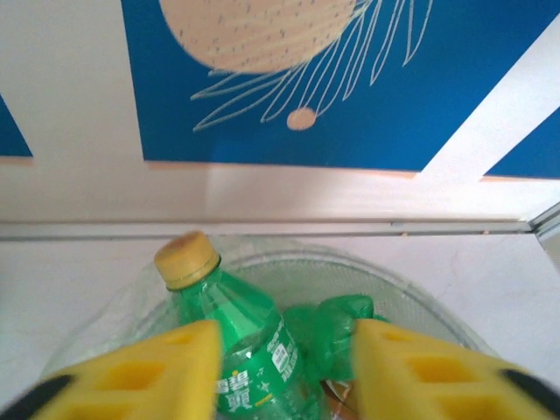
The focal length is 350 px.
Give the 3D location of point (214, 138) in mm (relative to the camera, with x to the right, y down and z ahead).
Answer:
(-81, -88, 425)

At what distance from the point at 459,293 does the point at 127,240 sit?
557 millimetres

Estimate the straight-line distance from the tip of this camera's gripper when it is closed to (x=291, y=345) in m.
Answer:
0.116

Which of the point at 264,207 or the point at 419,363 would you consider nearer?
the point at 419,363

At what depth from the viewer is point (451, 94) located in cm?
41.9

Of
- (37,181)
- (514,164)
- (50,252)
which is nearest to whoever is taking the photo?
(37,181)

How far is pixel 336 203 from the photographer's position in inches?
23.20

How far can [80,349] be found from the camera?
6.92 inches

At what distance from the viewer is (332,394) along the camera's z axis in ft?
0.911

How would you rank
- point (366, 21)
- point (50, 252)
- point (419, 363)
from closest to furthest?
point (419, 363) < point (366, 21) < point (50, 252)

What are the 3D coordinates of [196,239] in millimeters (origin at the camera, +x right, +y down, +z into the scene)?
(-42, 15, 174)

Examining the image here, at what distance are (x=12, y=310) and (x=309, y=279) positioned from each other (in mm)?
408

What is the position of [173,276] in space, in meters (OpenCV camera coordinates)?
(-0.052, 0.032, 0.168)

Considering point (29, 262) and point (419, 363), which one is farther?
point (29, 262)

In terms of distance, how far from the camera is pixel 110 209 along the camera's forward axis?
1.688 ft

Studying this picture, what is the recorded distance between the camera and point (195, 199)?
1.723 ft

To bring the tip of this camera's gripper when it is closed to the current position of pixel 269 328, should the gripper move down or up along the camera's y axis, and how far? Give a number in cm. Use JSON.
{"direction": "down", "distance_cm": 2.8}

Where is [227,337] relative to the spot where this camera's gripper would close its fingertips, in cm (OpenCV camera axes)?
(-2.8, 2.9, 7.7)

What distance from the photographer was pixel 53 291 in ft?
1.486

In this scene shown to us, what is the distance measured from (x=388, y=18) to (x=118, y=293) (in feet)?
1.517

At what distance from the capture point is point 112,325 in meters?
0.182

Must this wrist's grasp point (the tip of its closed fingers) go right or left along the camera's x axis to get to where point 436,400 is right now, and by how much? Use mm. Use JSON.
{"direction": "right", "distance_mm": 25}

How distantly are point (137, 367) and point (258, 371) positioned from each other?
121 millimetres

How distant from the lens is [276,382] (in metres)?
0.186

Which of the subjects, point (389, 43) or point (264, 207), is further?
point (264, 207)

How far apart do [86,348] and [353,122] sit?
14.69 inches

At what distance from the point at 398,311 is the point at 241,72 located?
0.270 m
